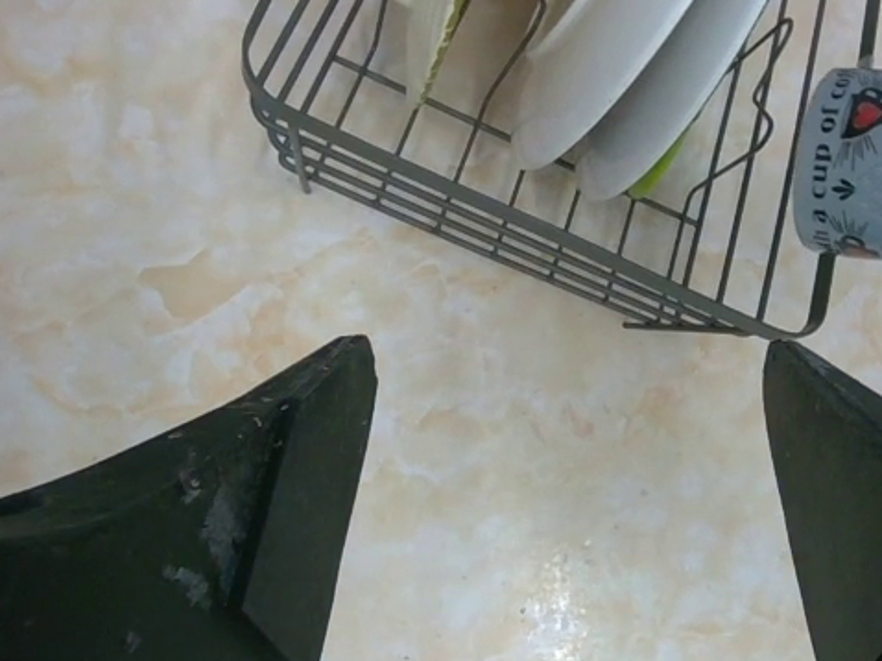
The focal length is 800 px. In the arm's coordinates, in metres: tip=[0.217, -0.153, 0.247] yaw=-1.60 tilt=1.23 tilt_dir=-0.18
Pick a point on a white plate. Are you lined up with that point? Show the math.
White plate: pixel (644, 124)
Where the gripper would land, going straight down: (357, 460)
Gap right in the image ≈ 0.080 m
Gap up in the image ≈ 0.119 m
Image right, in the arm's axes = (cos(yaw), sin(yaw)) = (cos(-1.60), sin(-1.60)) = (-0.029, -1.000)
Image up, in the arm's axes = (-sin(yaw), cos(yaw)) = (1.000, -0.029)
Move = gap right × image right + gap up × image up = 0.080 × (-0.029, -1.000) + 0.119 × (1.000, -0.029) = (0.117, -0.083) m
Goal = tip + move = (0.217, -0.153) + (0.117, -0.083) = (0.334, -0.236) m
Length of the move = √(0.117² + (-0.083)²) = 0.143 m
Lined up (within 0.02 m)? 0.143 ≥ 0.02, so no
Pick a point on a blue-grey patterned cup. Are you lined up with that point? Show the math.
Blue-grey patterned cup: pixel (879, 211)
Where the gripper would land, going straight down: (357, 460)
Gap right in the image ≈ 0.132 m
Gap up in the image ≈ 0.070 m
Image right, in the arm's axes = (cos(yaw), sin(yaw)) = (cos(-1.60), sin(-1.60)) = (-0.029, -1.000)
Image up, in the arm's axes = (-sin(yaw), cos(yaw)) = (1.000, -0.029)
Move = gap right × image right + gap up × image up = 0.132 × (-0.029, -1.000) + 0.070 × (1.000, -0.029) = (0.066, -0.134) m
Goal = tip + move = (0.217, -0.153) + (0.066, -0.134) = (0.283, -0.287) m
Length of the move = √(0.066² + (-0.134)²) = 0.149 m
Lined up (within 0.02 m)? 0.149 ≥ 0.02, so no
